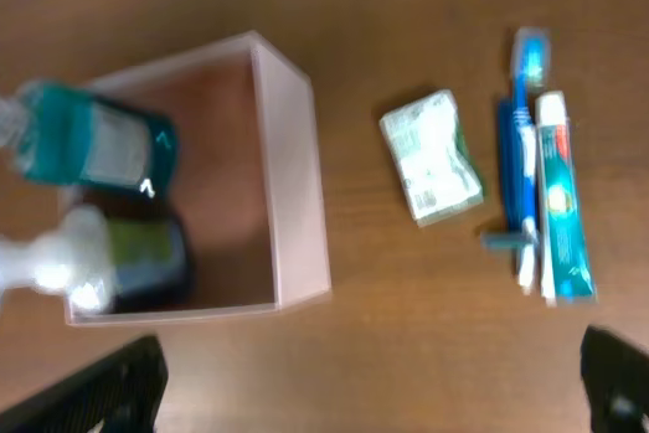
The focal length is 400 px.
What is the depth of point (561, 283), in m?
0.289
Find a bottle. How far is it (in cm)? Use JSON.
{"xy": [83, 140], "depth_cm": 31.1}
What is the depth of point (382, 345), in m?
0.336
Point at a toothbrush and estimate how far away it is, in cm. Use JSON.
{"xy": [530, 50], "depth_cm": 30.1}
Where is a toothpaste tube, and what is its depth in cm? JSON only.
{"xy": [566, 279], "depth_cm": 28.7}
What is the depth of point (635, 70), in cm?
29.1
